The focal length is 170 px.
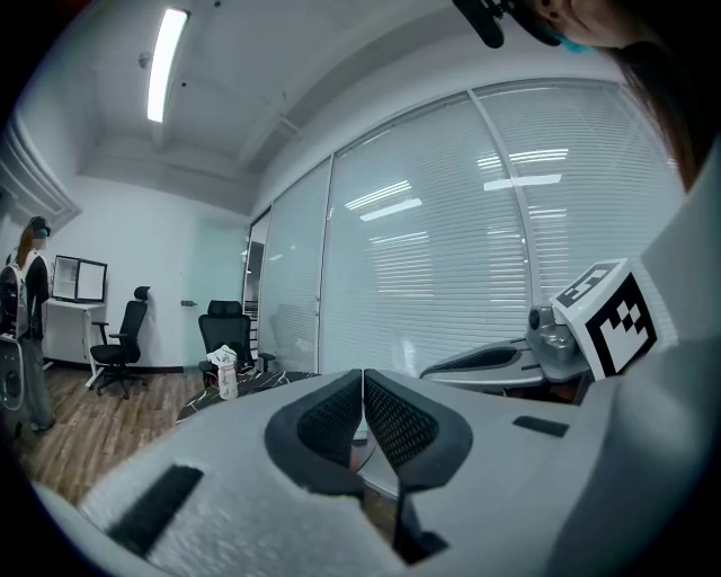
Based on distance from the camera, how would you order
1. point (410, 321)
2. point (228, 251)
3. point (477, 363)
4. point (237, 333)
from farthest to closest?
point (228, 251) → point (237, 333) → point (410, 321) → point (477, 363)

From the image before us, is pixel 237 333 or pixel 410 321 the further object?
pixel 237 333

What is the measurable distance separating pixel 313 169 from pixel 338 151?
325mm

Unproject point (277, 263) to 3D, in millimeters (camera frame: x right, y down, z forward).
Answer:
(-807, -233, 1540)

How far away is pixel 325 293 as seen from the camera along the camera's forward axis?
1067 mm

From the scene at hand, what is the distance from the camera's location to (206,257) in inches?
75.56

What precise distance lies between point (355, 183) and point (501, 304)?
41.85 inches

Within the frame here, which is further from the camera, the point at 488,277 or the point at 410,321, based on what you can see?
the point at 410,321

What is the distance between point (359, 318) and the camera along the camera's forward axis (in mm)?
888

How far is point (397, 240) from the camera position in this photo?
80.4 cm

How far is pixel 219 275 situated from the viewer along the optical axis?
206.1 cm

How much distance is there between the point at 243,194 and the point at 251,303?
1874 millimetres

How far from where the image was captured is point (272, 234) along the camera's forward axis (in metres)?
1.728

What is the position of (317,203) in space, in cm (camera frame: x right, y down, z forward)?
(-34.9, -66.6, 124.7)

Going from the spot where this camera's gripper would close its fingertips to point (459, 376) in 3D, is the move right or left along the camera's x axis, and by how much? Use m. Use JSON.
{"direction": "right", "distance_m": 0.067}

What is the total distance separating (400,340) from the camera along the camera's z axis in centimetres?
74.2

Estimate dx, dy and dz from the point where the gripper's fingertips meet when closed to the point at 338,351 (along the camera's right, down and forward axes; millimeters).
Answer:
(-140, 321, 845)

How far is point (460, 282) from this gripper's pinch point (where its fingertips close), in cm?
64.0

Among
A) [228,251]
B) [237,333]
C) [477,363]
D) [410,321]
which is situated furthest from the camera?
[228,251]

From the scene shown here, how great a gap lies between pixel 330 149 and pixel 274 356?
1.912 metres

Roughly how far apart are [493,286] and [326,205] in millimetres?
1132

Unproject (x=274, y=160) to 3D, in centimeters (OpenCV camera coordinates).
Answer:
(-145.7, -213.1, 228.3)

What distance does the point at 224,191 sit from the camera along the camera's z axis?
2087 millimetres

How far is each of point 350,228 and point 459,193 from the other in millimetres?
615

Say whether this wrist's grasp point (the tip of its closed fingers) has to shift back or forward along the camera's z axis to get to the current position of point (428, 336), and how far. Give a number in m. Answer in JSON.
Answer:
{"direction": "forward", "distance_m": 0.559}

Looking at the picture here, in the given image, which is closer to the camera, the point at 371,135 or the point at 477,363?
the point at 477,363

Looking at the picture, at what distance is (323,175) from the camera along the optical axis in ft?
4.131
